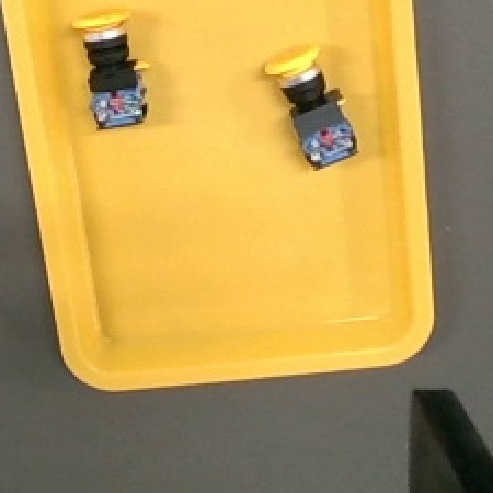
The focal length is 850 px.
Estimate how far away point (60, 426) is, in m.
0.654
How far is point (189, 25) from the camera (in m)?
0.581
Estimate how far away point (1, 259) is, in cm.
62.6
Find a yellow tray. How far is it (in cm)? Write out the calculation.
Location: (211, 259)
Edge pixels: (28, 162), (418, 118)
Size in the image = √((418 − 28)² + (162 − 118)²) = 392 px
Physical size ≈ 26.4 cm
Distance = focal length × physical size / size in the image = 850 × 26.4 / 392 = 57.2 cm
